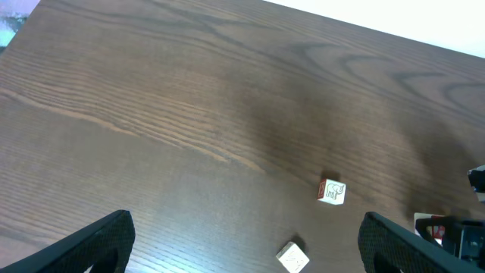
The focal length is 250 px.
How far should the end effector advance along its axis to be level with the block at [332, 189]?
Still 22.2 centimeters.
To grab the block at [332, 189], do I steer left or right?
From what I can see, right.
